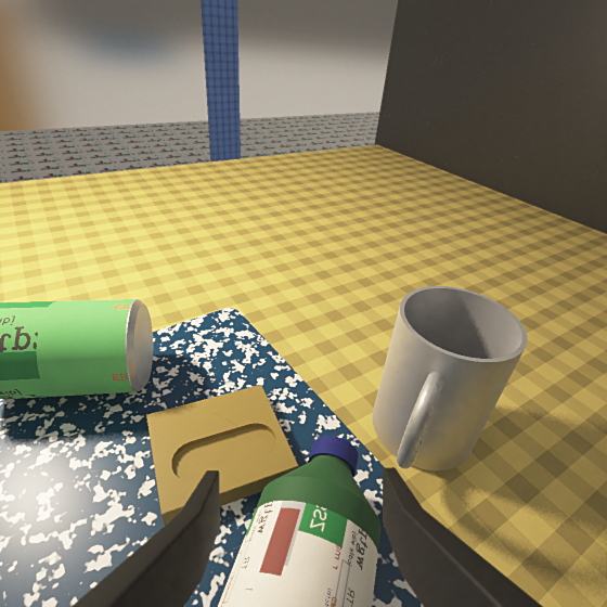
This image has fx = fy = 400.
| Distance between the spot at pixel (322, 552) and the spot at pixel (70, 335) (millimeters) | 221 mm |
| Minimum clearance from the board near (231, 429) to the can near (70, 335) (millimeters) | 23 mm |
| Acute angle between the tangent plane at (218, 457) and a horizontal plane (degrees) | 0° |
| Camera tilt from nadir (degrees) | 55° |
